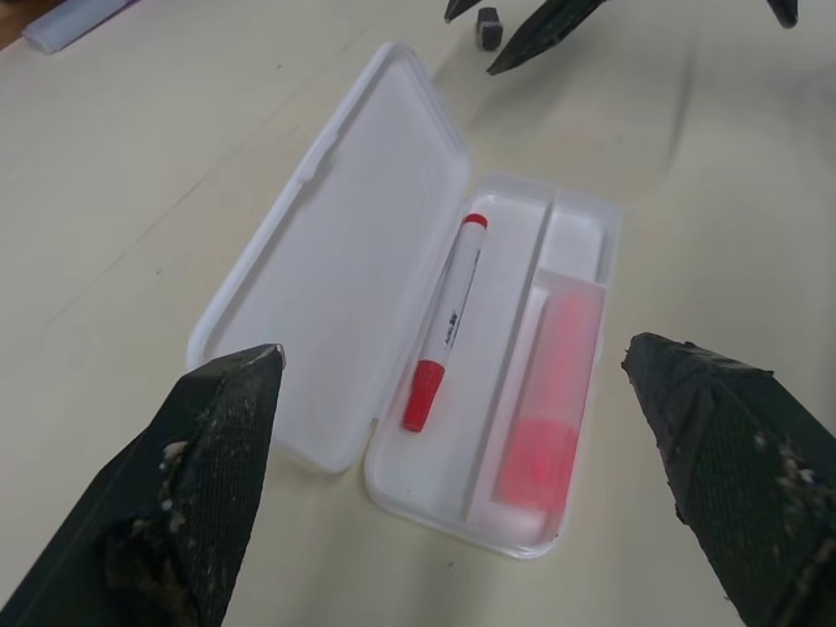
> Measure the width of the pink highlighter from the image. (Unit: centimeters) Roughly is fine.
3 centimeters
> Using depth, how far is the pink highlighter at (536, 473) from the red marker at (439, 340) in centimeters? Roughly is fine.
8 centimeters
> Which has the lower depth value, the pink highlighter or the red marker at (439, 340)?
The pink highlighter
